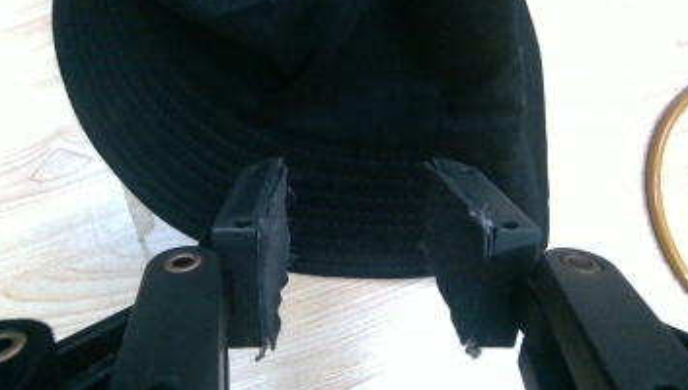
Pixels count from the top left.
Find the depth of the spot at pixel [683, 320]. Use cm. 21.4 cm.
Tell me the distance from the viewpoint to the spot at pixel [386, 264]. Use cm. 20.3 cm.
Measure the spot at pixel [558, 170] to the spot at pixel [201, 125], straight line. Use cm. 18.2 cm.
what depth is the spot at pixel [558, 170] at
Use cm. 22.7 cm.
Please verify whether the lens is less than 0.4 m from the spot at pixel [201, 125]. Yes.
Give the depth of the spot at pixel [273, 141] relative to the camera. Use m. 0.189 m.
